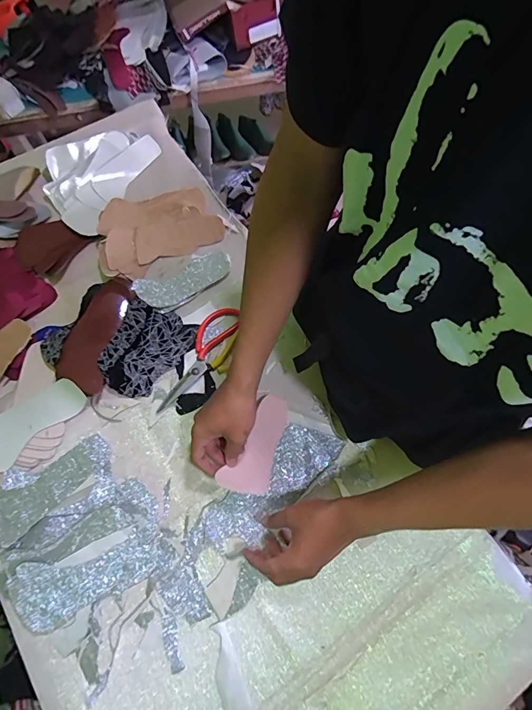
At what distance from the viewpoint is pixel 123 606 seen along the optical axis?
52.6 centimetres

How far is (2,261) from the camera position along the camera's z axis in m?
0.697

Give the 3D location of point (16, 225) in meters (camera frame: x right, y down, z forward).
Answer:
(-0.455, -0.235, 0.713)

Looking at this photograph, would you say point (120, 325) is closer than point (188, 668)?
No

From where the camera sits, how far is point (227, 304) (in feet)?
2.325

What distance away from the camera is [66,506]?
21.93 inches

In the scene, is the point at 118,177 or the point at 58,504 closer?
the point at 58,504

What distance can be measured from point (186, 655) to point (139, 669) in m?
0.061

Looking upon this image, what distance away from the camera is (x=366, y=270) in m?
0.314

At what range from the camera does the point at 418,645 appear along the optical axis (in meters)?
0.518

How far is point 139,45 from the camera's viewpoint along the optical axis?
39.36 inches

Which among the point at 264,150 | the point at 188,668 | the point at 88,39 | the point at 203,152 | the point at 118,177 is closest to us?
the point at 188,668

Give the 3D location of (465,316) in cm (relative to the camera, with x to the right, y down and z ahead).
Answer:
(14.2, -2.7, 27.8)

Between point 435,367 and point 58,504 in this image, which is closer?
point 435,367

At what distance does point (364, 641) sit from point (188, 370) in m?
0.457

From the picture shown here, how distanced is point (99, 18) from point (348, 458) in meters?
1.244

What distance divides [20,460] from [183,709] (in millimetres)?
398

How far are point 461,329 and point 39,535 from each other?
1.917ft

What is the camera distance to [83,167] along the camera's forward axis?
2.508ft

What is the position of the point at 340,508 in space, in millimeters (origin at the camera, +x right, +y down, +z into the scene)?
(85, 175, 447)

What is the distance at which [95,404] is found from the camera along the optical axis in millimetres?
620

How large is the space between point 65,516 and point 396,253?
0.552m

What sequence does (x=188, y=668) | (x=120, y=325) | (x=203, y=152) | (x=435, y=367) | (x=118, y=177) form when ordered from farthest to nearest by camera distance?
(x=203, y=152), (x=118, y=177), (x=120, y=325), (x=188, y=668), (x=435, y=367)
